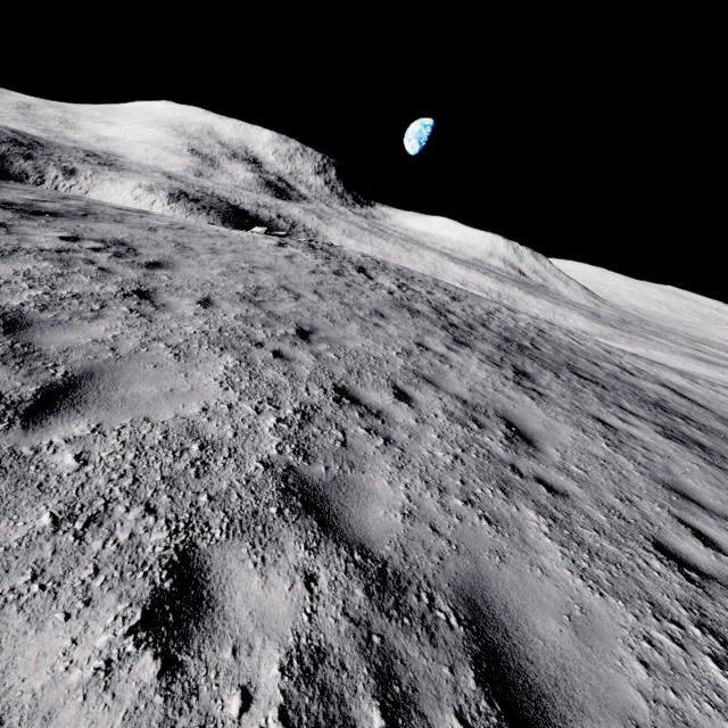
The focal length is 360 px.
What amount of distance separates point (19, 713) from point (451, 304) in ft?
56.6

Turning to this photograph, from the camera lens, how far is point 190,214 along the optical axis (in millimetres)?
79000

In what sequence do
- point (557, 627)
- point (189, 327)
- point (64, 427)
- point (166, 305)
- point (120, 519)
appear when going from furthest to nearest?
point (166, 305), point (189, 327), point (64, 427), point (557, 627), point (120, 519)

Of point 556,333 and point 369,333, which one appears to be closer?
point 369,333

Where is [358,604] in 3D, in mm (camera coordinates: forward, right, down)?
(2281, -32, 1508)

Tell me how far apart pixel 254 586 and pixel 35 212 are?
1175cm

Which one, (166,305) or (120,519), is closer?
(120,519)

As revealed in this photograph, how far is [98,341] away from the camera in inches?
173

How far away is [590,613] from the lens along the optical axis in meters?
2.80

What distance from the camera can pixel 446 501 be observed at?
3549 millimetres

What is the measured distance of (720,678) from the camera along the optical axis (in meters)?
2.62

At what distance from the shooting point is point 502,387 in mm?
7672

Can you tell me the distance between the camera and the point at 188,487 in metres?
2.75

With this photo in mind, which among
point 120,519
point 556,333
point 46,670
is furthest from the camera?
point 556,333

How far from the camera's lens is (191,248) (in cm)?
1102

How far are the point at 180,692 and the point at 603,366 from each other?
16.0 m

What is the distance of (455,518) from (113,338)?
14.9 ft

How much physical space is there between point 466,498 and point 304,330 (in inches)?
181

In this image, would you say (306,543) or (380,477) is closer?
(306,543)

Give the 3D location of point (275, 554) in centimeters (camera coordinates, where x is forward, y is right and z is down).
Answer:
(244, -59, 128)

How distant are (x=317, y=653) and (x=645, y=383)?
51.3 ft

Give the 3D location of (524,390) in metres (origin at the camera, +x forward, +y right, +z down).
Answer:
(7.95, 3.52, 0.58)

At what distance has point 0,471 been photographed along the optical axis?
2.43 metres
